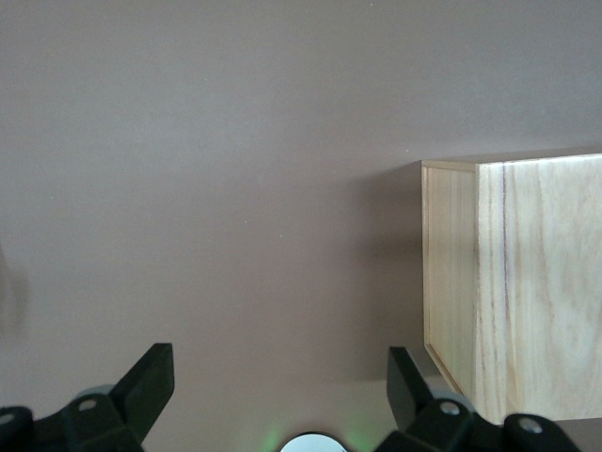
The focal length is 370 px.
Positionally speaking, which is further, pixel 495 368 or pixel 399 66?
pixel 399 66

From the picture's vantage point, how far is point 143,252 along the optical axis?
2.132ft

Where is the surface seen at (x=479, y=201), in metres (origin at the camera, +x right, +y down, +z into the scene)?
(0.201, -0.032, 0.417)

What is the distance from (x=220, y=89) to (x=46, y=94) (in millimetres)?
289

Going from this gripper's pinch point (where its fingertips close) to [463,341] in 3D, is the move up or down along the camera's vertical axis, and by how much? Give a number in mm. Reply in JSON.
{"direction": "down", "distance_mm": 90}

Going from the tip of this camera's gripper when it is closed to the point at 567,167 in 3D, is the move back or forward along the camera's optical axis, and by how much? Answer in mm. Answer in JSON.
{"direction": "forward", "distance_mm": 244}

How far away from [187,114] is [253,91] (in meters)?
0.116

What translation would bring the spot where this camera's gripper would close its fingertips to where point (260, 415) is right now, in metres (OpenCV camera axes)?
(-0.076, 0.304, 0.551)

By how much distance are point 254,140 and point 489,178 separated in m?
0.366

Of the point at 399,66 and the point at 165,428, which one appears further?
the point at 165,428

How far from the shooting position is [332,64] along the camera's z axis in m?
0.586

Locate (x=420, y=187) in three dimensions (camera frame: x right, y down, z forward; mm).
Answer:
(201, -72, 625)

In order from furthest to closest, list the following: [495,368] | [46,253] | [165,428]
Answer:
[165,428]
[46,253]
[495,368]

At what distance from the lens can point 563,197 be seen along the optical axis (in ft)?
1.363

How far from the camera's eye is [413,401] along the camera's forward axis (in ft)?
0.376

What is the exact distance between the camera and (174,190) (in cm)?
62.8

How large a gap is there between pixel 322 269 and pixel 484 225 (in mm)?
303

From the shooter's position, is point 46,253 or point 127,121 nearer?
point 127,121

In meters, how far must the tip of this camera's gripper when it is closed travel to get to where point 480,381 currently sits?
0.405

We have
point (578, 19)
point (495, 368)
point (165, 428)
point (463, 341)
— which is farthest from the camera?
point (165, 428)

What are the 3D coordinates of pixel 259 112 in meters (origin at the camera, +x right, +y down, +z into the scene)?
(-0.074, -0.194, 0.602)

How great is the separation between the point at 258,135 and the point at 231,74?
104 mm

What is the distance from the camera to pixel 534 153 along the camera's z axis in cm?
60.1

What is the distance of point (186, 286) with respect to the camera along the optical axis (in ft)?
2.173

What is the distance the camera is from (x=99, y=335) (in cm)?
68.2

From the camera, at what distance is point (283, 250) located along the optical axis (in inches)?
25.54

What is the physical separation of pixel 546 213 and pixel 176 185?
1.789ft
